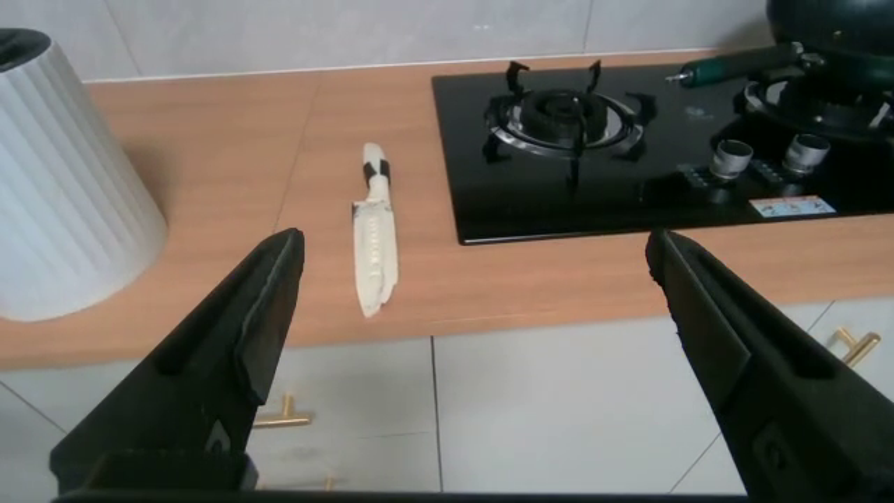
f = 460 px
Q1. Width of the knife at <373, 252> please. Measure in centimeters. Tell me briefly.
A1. The knife at <373, 252> measures 3.8 centimeters across.

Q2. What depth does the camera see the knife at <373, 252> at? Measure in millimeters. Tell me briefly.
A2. Looking through the camera, the knife at <373, 252> is about 415 millimeters away.

